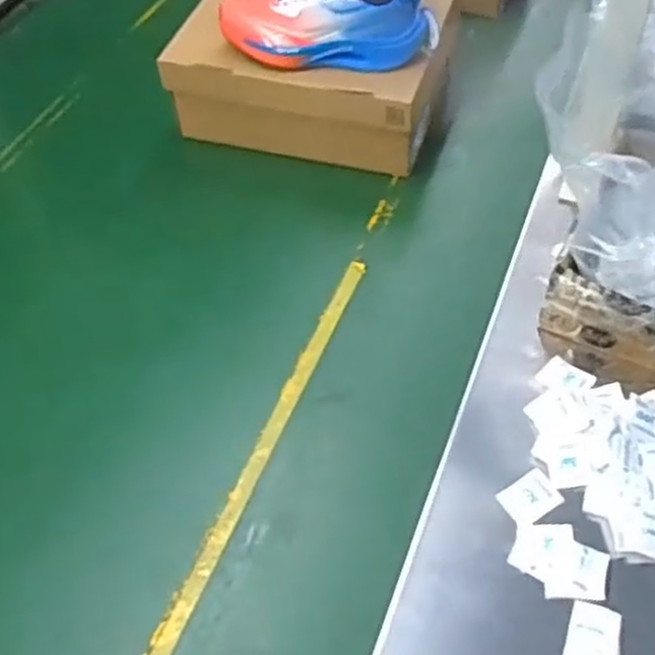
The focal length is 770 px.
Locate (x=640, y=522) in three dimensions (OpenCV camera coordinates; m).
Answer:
(0.253, 0.158, 0.602)

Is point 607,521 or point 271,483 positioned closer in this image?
point 607,521

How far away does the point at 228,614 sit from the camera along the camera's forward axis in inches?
24.59

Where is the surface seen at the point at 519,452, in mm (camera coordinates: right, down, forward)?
(165, 108, 651)

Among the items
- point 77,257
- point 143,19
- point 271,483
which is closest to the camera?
point 271,483

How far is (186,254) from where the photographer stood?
0.995 meters

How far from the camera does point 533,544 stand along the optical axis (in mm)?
607

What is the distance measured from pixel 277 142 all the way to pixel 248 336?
9.75 inches

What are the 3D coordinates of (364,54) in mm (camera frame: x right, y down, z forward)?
(40, -302, 835)

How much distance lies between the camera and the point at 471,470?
0.645 m

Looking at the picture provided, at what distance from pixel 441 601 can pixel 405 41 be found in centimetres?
57.7

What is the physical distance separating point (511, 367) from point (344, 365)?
164 mm

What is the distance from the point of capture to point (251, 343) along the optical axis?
996 millimetres

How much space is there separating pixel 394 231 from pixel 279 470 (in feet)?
1.022

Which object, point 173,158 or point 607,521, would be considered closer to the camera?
point 607,521

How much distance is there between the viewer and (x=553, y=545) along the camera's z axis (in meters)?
0.605

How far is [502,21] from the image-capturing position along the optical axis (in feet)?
3.723

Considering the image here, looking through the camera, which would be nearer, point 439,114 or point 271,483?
point 271,483

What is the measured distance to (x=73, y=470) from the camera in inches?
34.77

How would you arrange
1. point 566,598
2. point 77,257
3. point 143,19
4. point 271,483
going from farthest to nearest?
point 143,19, point 77,257, point 271,483, point 566,598

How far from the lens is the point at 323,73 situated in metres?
0.855

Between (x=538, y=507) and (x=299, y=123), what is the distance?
0.522 meters

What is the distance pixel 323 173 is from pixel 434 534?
52.9 centimetres
